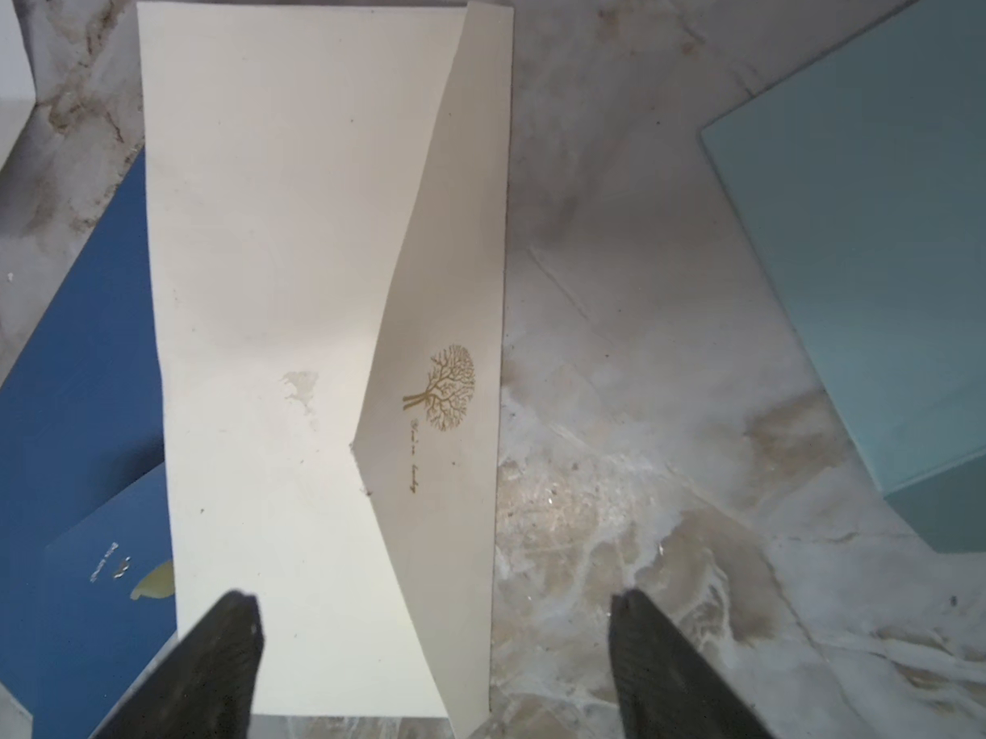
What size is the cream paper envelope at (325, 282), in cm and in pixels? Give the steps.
True size ≈ 22.0 cm
Opposite edges: (325, 7), (325, 715)
Size in the image = 715 - 7 = 708 px
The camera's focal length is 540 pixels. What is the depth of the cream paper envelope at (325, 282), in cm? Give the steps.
Depth = focal length × true size / size in the image = 540 × 22.0 / 708 = 16.8 cm
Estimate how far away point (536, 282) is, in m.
0.17
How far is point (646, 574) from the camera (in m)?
0.17
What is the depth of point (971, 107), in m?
0.14
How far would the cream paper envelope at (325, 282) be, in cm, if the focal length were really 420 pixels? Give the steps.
Depth = focal length × true size / size in the image = 420 × 22.0 / 708 = 13.1 cm
